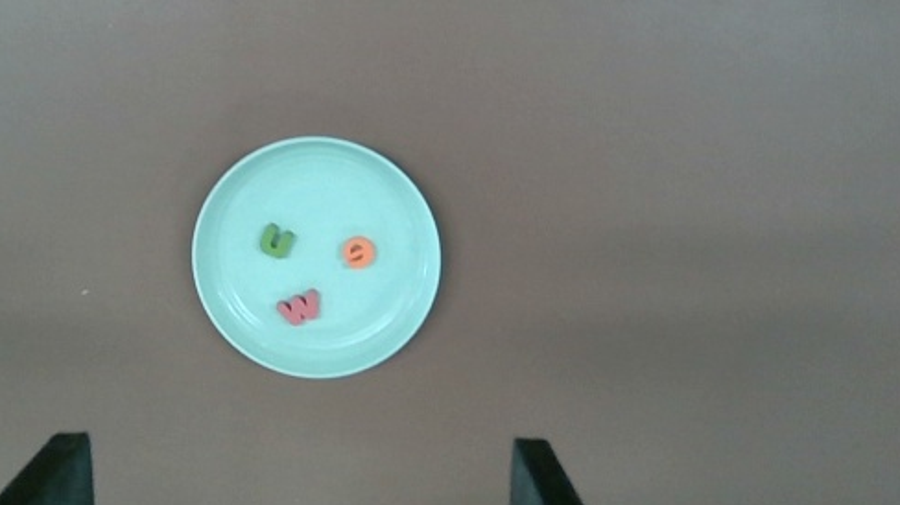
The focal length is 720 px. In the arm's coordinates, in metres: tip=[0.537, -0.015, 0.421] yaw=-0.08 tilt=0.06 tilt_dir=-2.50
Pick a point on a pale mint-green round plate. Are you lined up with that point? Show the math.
Pale mint-green round plate: at (327, 190)
Where the gripper would land: (358, 190)
Error right in the image ≈ -0.024 m
Error up in the image ≈ 0.000 m
Image right, in the arm's axes = (cos(yaw), sin(yaw)) = (cos(-0.08), sin(-0.08)) = (0.997, -0.080)
Image up, in the arm's axes = (-sin(yaw), cos(yaw)) = (0.080, 0.997)
Move = error right × image right + error up × image up = -0.024 × (0.997, -0.080) + 0.000 × (0.080, 0.997) = (-0.024, 0.002) m
New position = tip + move = (0.537, -0.015) + (-0.024, 0.002) = (0.513, -0.013) m
Distance to move = √((-0.024)² + 0.002²) = 0.024 m
Lined up (within 0.02 m)? 0.024 ≥ 0.02, so no
